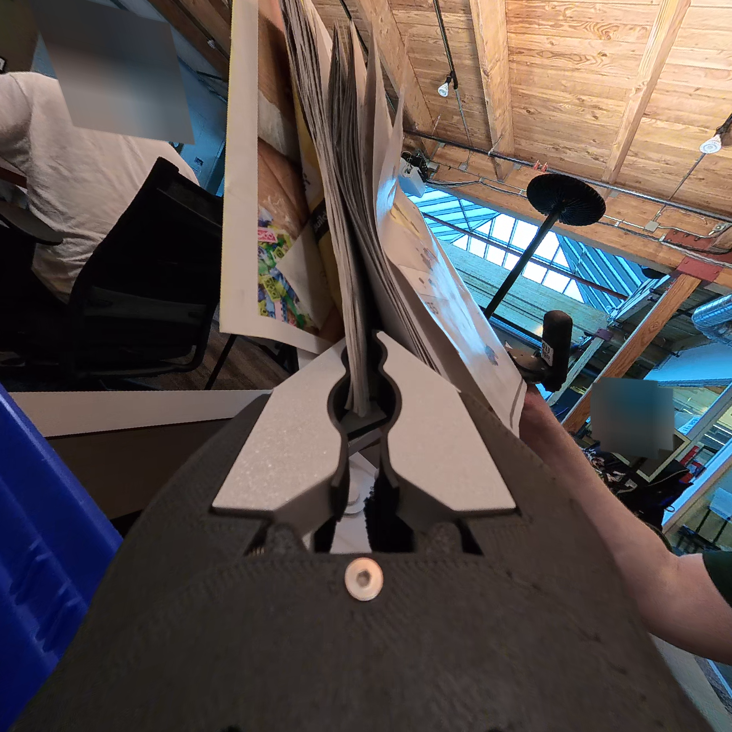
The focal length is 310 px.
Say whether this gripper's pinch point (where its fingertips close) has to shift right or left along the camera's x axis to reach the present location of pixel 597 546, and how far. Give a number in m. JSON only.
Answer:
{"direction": "right", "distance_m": 0.043}

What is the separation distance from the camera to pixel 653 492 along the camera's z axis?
5.838ft

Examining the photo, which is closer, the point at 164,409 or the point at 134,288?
the point at 164,409

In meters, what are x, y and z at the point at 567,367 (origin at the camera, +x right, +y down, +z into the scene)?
(0.304, 0.002, 0.464)

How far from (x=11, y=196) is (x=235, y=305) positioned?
1368 millimetres

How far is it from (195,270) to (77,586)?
3.460 ft

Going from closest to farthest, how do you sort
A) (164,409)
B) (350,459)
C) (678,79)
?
(164,409)
(350,459)
(678,79)

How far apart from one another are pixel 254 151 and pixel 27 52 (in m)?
5.626

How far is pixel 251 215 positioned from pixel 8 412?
14.6 cm

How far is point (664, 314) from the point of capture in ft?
11.273

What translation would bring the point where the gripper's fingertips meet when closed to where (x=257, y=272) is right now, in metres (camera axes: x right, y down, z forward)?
(-0.039, -0.018, -0.042)

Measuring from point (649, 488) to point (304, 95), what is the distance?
2483 mm

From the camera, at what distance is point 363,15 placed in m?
2.959

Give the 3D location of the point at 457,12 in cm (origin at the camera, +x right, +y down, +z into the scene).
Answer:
(81.8, -315.3, 274.1)

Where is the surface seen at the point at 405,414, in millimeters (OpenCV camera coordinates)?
(11, 14, 86)

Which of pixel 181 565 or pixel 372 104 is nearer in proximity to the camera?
pixel 181 565

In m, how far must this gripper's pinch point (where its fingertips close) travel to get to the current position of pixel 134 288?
1.058

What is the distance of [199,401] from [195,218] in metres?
0.652

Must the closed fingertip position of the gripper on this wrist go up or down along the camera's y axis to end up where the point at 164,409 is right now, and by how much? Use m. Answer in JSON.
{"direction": "down", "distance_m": 0.065}

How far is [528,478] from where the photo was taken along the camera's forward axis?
69 mm

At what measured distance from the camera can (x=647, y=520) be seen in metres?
1.824

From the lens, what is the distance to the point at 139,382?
4.459ft

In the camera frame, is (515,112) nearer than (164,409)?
No

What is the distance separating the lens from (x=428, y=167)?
4.841 metres

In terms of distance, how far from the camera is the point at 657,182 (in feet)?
10.648

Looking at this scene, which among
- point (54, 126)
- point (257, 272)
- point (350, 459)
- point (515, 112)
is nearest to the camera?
point (257, 272)

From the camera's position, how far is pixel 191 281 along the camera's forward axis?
102.5 centimetres
